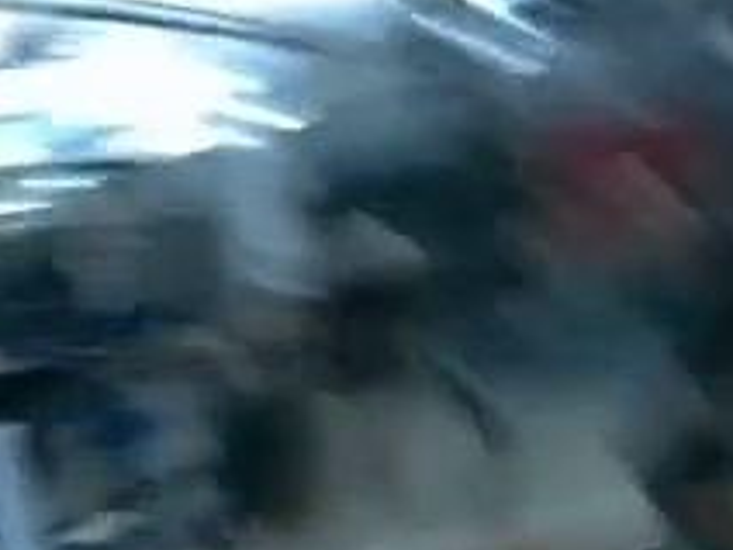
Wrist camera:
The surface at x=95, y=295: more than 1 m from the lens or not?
Yes

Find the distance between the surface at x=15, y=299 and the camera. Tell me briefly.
The depth is 3.47 m.

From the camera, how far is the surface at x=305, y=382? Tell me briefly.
3.72 m.

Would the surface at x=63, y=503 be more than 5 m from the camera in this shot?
No

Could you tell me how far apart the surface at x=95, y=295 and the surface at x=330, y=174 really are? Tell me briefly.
It comes to 0.84 m.

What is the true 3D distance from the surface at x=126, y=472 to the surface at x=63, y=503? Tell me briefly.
Roughly 0.23 m.

